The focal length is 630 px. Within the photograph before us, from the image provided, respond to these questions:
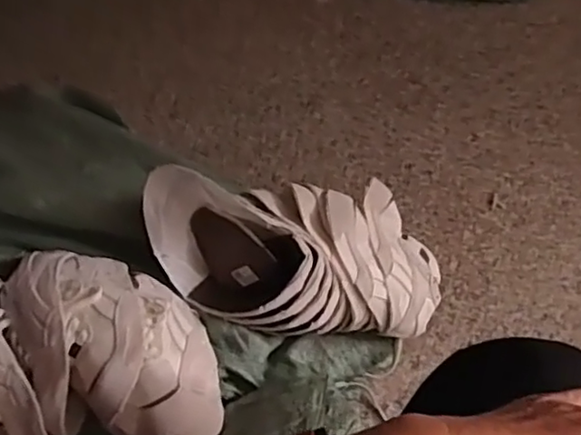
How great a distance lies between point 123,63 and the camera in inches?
50.41

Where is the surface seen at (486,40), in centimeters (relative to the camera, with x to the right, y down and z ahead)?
(37.7, -33.4, 123.8)

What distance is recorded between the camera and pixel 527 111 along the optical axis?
1116 mm

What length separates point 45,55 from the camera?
129.6cm

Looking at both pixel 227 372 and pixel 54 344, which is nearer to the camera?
pixel 54 344

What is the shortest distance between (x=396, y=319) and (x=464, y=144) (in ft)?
1.393

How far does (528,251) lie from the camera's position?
940 mm

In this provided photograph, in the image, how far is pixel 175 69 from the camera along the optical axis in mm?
1259

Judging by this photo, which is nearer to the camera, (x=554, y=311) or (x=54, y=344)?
(x=54, y=344)

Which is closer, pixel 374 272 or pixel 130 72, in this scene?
pixel 374 272

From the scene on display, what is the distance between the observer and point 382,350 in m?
0.835

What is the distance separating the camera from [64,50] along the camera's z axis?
1.310 meters

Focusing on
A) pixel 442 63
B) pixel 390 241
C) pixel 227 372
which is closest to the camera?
pixel 227 372

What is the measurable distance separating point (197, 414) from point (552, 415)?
407mm

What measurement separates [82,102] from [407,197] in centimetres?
49.9

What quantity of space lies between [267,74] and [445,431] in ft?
3.314

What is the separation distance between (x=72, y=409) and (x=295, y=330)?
267 mm

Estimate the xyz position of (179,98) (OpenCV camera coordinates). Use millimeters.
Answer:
(-199, -212, 1200)

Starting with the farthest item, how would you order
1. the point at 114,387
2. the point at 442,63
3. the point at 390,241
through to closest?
the point at 442,63, the point at 390,241, the point at 114,387

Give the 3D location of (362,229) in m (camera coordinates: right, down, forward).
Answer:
(0.090, 0.017, 0.780)

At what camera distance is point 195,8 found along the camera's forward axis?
137.6 cm

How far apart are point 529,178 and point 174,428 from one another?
2.335 ft

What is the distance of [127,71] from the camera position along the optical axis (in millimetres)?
1260
